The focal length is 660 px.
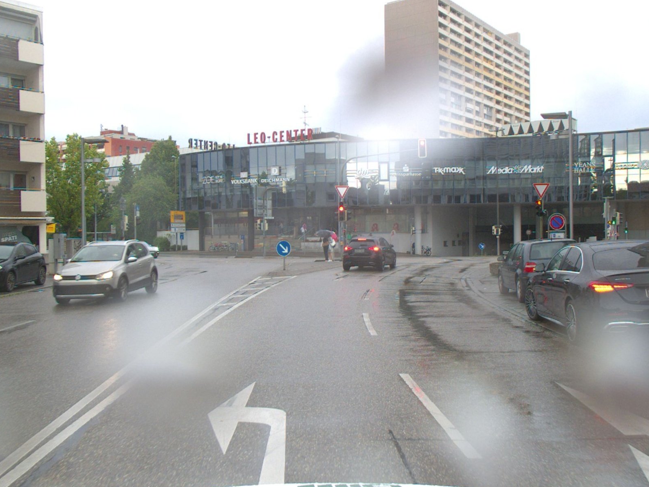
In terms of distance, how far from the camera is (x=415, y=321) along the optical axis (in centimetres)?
1237

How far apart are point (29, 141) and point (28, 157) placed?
3.04ft

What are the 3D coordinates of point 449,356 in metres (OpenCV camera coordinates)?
(1.65, 1.41, 8.68)

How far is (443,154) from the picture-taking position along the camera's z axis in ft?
241

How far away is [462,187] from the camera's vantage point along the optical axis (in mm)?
73693

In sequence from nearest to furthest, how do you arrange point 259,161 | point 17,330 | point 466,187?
point 17,330, point 259,161, point 466,187

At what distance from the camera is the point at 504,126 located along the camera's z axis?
79.8m

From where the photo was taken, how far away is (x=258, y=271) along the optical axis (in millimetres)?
26021

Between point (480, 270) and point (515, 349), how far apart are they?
18.7m

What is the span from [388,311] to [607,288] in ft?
18.4

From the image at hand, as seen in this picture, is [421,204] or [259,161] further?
[421,204]

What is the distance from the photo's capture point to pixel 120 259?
1700 centimetres

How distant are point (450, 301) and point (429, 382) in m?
8.93

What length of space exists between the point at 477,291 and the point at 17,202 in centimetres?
2877

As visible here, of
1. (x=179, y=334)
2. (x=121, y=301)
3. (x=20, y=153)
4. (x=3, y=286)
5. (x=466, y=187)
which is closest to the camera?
(x=179, y=334)

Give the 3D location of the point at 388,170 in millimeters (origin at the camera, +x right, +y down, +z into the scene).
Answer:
(7096, -7820, 73652)

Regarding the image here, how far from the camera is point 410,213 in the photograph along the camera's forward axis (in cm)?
7868

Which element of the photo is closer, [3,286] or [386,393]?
[386,393]

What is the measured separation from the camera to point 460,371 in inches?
307

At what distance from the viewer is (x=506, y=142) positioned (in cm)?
7312

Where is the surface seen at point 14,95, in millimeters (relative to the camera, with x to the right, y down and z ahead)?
(-17664, -8035, 37143)

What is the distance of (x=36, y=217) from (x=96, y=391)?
116 feet

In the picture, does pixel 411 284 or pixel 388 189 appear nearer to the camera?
pixel 411 284
